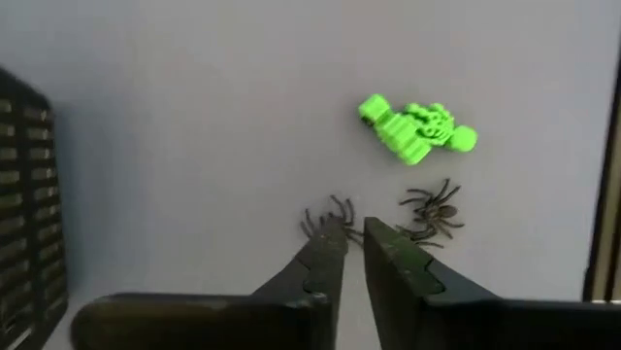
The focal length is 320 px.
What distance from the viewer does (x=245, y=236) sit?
0.136m

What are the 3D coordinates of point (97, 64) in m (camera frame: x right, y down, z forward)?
(-0.084, -0.044, 0.121)

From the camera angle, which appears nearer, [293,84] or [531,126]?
[293,84]

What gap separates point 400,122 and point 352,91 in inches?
0.98

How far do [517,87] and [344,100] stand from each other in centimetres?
8.8

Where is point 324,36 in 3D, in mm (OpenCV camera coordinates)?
(5, -61, 135)

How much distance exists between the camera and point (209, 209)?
0.435 ft

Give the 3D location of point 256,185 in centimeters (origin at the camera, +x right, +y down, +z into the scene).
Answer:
(-2.4, 0.3, 13.5)

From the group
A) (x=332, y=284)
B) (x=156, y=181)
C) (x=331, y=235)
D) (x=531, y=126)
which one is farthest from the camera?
(x=531, y=126)

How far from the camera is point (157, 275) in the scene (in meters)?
0.131

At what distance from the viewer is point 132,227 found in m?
0.128

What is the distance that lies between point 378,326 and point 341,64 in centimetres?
10.4

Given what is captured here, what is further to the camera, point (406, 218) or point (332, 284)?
point (406, 218)

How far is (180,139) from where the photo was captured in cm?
12.8

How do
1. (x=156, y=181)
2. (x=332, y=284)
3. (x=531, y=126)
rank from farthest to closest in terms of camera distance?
1. (x=531, y=126)
2. (x=156, y=181)
3. (x=332, y=284)

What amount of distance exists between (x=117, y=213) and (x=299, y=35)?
0.105 meters

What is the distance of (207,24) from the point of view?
127 mm

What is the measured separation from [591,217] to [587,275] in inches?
1.25

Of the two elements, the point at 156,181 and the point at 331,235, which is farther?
the point at 156,181

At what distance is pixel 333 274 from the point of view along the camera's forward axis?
0.219 ft

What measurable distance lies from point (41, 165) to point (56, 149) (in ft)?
0.048

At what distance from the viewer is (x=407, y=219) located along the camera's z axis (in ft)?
0.485

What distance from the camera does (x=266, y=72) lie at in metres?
0.132
